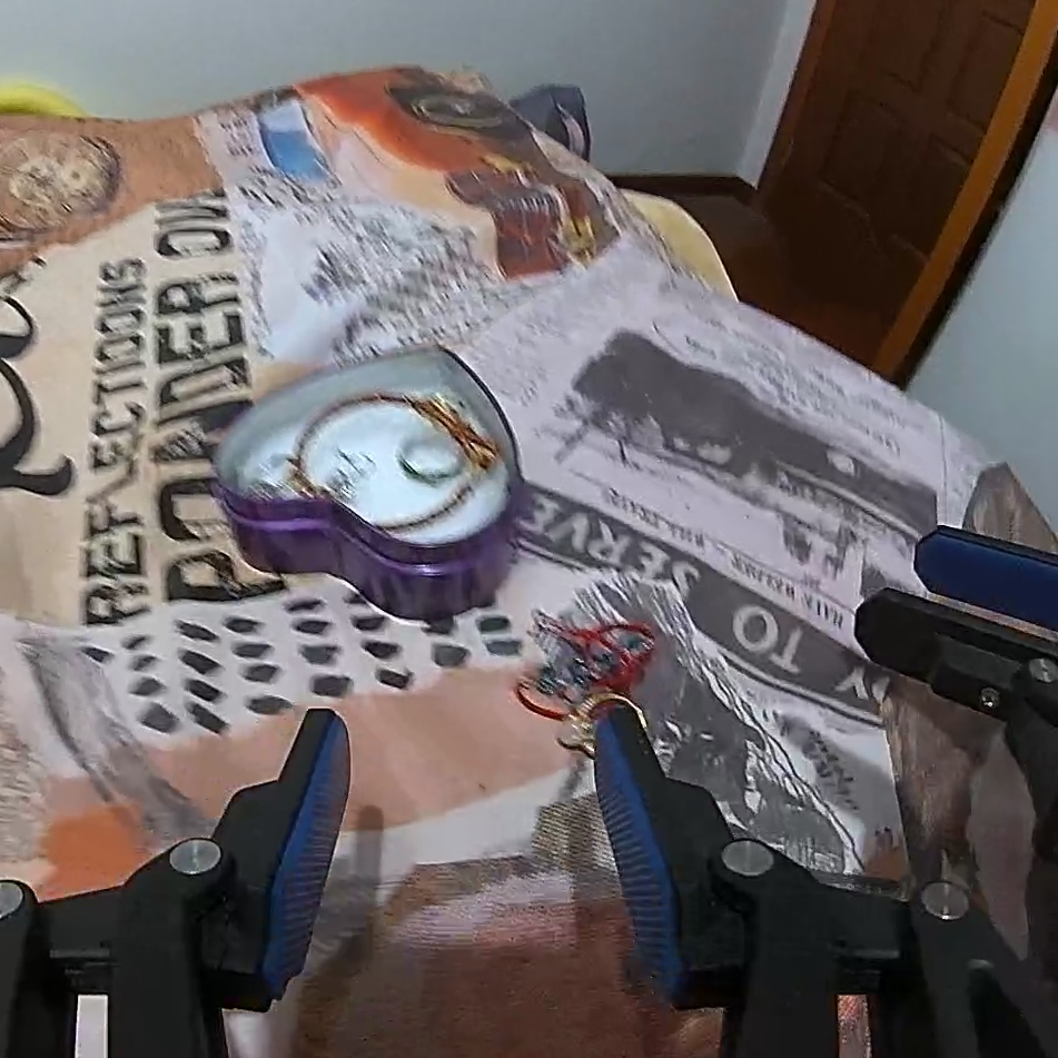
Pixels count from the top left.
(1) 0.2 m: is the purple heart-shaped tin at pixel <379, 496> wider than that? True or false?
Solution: false
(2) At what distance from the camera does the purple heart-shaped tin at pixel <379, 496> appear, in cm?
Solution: approximately 21.4 cm
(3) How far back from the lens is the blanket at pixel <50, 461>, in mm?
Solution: approximately 231 mm
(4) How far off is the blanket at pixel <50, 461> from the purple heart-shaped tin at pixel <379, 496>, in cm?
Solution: approximately 14.0 cm
